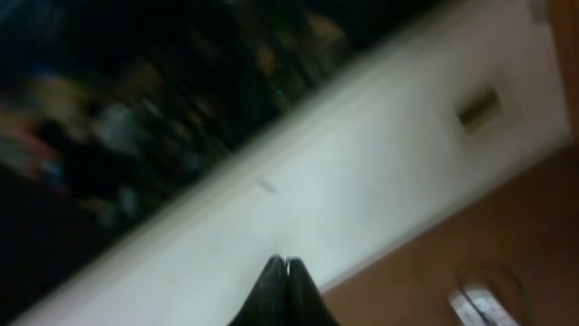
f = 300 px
Question: What's the straight distance from point (x=29, y=235) over to point (x=402, y=77) (cm)? A rough figure will do.
Answer: The distance is about 77 centimeters.

Question: From this vantage point, how far off is point (x=564, y=124) (cm)? A rough figure will do.
Answer: Point (x=564, y=124) sits about 62 centimeters away.

Question: Tell me the distance from the camera to point (x=320, y=235). [cm] A rough figure will do.
Answer: Roughly 64 centimeters.

Question: Is the gap between the camera and point (x=29, y=235) smaller than 30 centimeters?
Answer: No.

Question: Has point (x=402, y=77) got more than 100 centimeters of space between it and the camera?
Answer: No.

Question: What's the camera's distance to point (x=251, y=244) (cm)? A rough figure will do.
Answer: Estimated at 62 centimeters.

Question: Can you tell how far point (x=377, y=160) is from the camera (cm)? A rough figure will do.
Answer: 58 centimeters from the camera.

